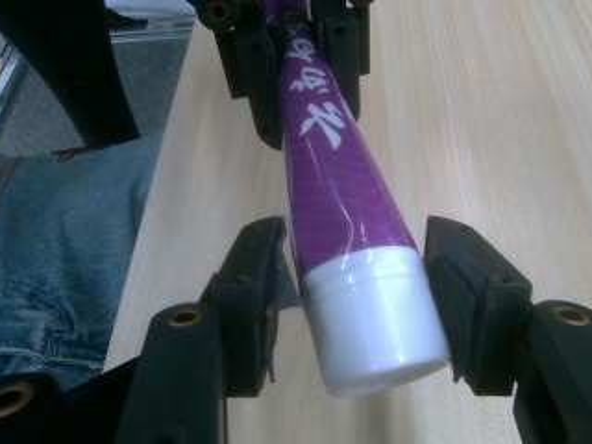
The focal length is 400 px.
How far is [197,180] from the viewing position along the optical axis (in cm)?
18.5

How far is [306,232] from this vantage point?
0.233 feet

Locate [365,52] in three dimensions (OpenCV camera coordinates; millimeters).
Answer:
(20, -50, 117)

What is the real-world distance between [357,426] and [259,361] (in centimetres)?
7.8

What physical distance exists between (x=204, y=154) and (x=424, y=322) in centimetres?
15.2

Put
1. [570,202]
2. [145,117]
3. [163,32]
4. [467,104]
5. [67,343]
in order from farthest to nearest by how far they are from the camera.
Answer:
[163,32] → [145,117] → [67,343] → [467,104] → [570,202]

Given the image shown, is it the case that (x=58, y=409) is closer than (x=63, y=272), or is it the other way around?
(x=58, y=409)

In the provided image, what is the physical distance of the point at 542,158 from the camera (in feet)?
0.557

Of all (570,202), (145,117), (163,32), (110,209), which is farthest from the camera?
(163,32)

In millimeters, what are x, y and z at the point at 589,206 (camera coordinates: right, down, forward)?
(119, -6, 156)

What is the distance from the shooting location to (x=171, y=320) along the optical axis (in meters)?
0.065

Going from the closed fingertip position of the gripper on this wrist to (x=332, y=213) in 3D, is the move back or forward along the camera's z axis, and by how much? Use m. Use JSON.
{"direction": "back", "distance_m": 0.042}

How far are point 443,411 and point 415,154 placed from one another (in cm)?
10.5

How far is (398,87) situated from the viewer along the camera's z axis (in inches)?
7.83

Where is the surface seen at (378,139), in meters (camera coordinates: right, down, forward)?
(0.038, -0.038, 0.185)

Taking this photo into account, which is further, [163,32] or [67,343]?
[163,32]

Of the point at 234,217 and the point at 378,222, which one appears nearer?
the point at 378,222

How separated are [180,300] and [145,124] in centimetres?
97.4

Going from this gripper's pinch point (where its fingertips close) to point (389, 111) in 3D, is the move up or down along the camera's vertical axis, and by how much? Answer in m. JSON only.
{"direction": "up", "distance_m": 0.060}

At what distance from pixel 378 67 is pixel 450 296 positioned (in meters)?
0.163

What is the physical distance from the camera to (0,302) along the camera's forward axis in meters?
0.210

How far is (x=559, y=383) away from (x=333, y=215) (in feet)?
0.135

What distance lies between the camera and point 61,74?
384 mm

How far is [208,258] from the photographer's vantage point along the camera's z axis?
16.6 centimetres

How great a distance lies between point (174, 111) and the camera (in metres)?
0.208

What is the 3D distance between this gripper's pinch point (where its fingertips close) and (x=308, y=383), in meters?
0.057

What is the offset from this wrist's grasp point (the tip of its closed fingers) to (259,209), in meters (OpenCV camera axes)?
(-0.030, -0.012, 0.062)
